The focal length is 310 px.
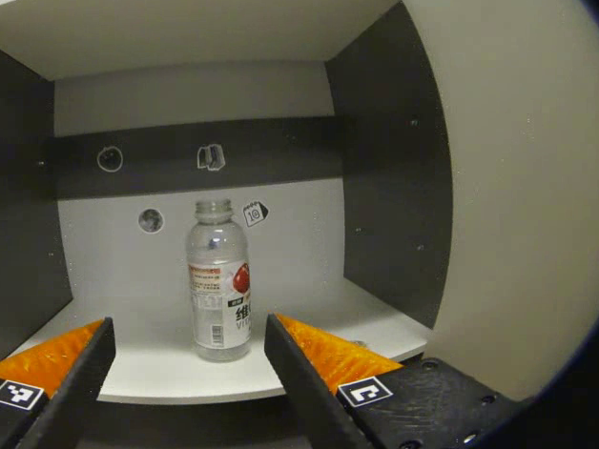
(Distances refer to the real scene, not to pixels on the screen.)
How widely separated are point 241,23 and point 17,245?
1.376 feet

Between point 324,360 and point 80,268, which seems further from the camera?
point 80,268

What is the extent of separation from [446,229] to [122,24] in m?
0.436

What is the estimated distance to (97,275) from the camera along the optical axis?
0.395 m

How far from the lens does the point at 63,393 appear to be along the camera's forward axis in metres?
0.065

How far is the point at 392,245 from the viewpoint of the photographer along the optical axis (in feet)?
1.328

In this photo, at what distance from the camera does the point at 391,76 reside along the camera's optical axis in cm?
33.0

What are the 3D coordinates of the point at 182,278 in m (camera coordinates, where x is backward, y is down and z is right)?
(-0.443, 0.100, -0.175)

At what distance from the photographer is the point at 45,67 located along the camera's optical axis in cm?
25.6

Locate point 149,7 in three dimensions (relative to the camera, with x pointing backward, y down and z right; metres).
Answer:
(-0.210, -0.256, -0.133)

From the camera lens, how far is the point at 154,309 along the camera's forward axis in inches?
16.22

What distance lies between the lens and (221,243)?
273mm

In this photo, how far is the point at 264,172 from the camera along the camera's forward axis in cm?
46.1

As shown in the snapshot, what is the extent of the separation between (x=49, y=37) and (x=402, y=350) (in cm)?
57.1

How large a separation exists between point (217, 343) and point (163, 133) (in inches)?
13.14

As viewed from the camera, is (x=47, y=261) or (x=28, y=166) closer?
(x=28, y=166)

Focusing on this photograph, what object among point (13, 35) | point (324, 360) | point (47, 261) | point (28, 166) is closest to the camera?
point (324, 360)
